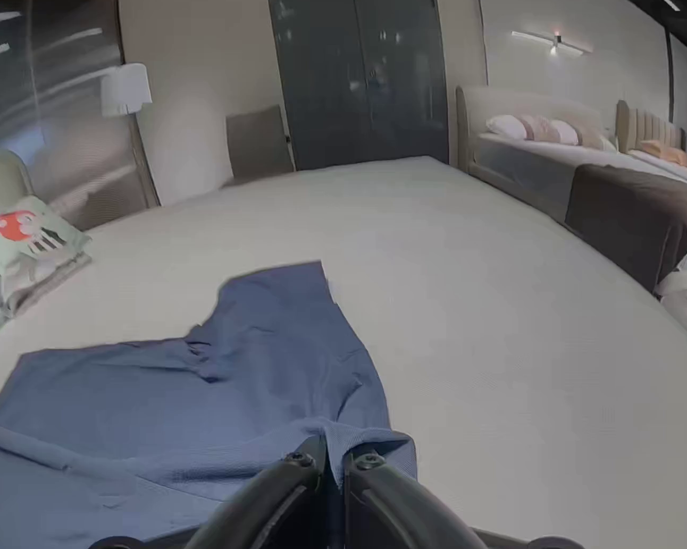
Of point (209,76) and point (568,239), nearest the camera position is point (568,239).
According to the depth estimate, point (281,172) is 1769 mm from the camera.
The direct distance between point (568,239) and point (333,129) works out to 2412 mm.
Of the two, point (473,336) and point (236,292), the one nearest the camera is point (473,336).
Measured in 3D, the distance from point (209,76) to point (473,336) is 2816 mm.
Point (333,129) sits 2490 mm from the camera.
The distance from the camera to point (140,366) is 290 mm.
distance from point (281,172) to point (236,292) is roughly 1555 mm
